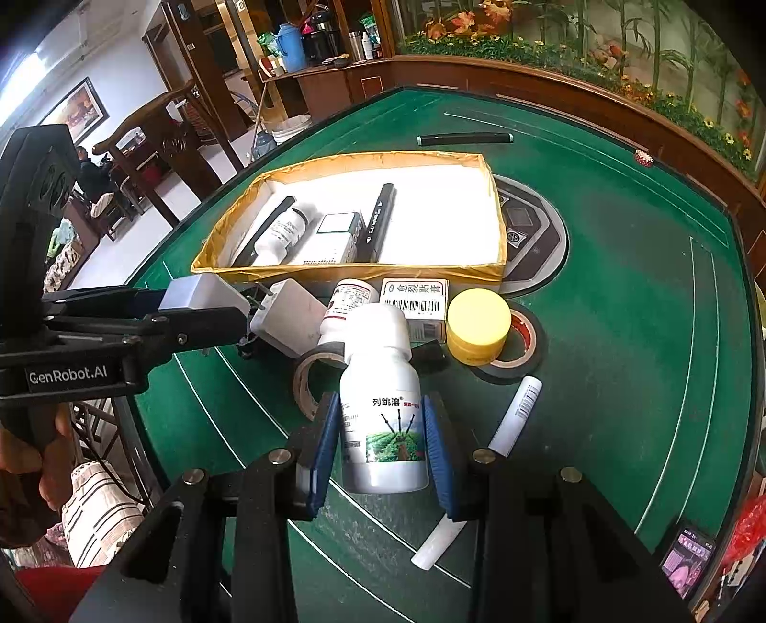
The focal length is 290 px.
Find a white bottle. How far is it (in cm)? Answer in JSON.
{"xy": [384, 435], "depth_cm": 9.9}
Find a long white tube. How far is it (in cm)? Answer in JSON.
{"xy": [445, 533], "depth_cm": 13.8}
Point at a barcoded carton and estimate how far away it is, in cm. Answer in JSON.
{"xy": [421, 299], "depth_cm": 19.5}
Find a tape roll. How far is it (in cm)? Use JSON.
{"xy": [501, 373], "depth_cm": 18.0}
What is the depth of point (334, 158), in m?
0.318
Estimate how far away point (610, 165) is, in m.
0.303
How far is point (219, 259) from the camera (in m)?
0.287
